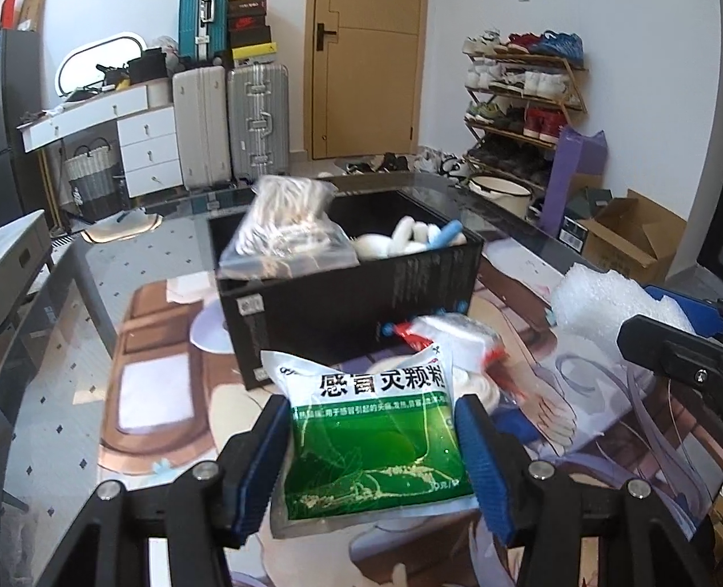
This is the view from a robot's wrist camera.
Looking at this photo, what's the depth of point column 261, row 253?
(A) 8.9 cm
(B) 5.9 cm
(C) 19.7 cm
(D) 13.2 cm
(C)
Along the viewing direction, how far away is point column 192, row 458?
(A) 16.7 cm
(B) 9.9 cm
(A)
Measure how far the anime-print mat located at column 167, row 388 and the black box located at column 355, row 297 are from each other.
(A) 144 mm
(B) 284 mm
(A)
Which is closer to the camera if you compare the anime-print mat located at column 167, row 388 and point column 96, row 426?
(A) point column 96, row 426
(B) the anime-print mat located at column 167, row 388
(B)
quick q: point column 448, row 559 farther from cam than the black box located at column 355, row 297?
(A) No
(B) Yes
(A)
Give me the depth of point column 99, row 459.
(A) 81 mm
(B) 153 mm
(B)
